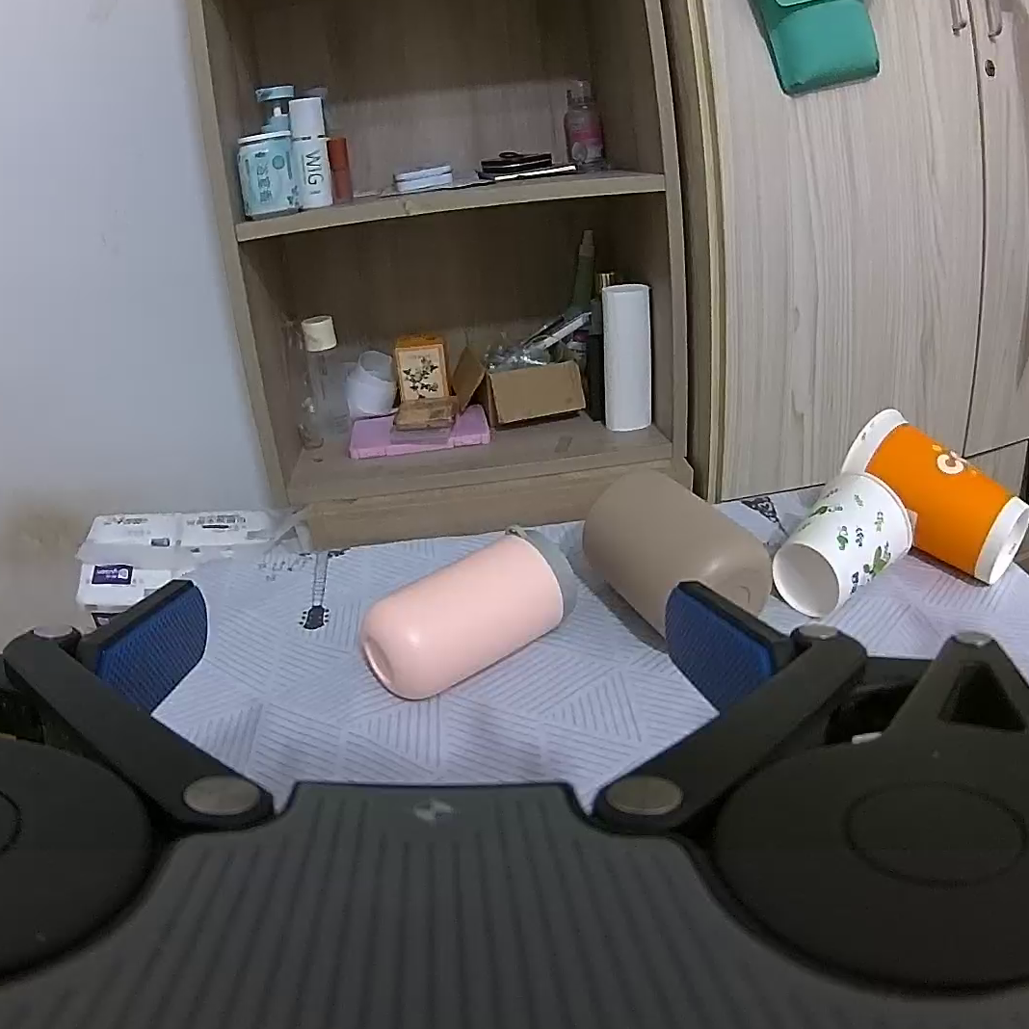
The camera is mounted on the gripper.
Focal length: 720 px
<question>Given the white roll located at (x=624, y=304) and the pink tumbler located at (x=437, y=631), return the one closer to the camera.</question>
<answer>The pink tumbler is closer to the camera.</answer>
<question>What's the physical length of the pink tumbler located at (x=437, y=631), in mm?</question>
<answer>Roughly 126 mm at its longest.</answer>
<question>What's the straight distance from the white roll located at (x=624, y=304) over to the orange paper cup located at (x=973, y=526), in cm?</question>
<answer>I get 52.5 cm.</answer>
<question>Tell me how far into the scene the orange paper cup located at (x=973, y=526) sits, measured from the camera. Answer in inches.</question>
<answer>The camera is 14.7 in from the orange paper cup located at (x=973, y=526).</answer>
